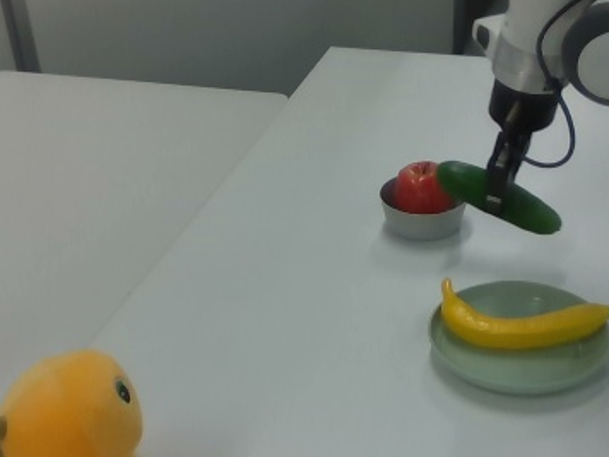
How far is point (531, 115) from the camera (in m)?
1.137
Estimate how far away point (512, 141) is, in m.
1.163
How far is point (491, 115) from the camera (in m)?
1.166
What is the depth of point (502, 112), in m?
1.149
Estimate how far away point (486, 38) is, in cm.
114.5
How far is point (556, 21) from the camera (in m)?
1.047
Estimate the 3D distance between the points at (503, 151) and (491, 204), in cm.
8.6
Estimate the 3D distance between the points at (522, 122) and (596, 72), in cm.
17.9
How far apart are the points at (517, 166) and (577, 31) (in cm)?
24.0
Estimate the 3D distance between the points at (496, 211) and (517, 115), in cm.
13.7
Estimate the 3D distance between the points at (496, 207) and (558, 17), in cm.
25.7
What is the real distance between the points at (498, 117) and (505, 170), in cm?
5.9
